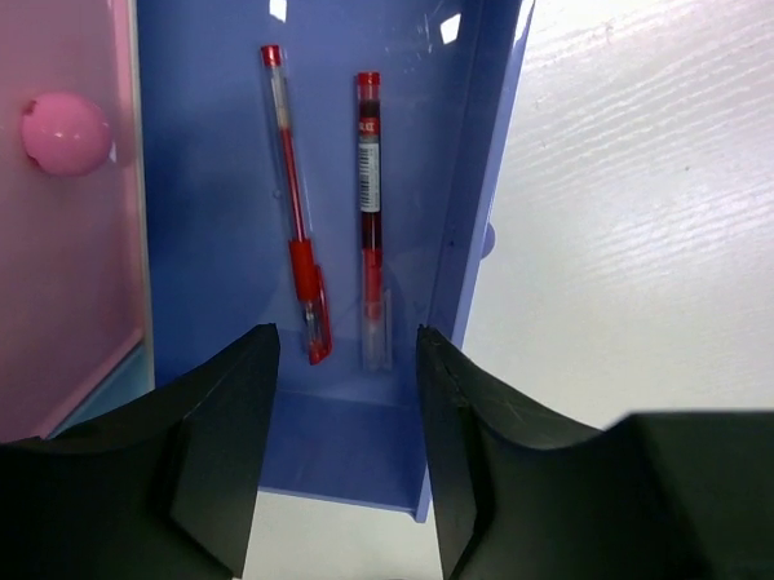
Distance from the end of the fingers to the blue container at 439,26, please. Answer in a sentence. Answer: The Euclidean distance from the gripper fingertips to the blue container is 0.136 m.
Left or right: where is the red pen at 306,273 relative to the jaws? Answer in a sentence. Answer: Horizontally, the red pen at 306,273 is offset from the gripper to the left.
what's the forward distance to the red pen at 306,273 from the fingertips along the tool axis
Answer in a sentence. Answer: The forward offset of the red pen at 306,273 from the gripper's fingertips along the tool axis is 0.073 m.
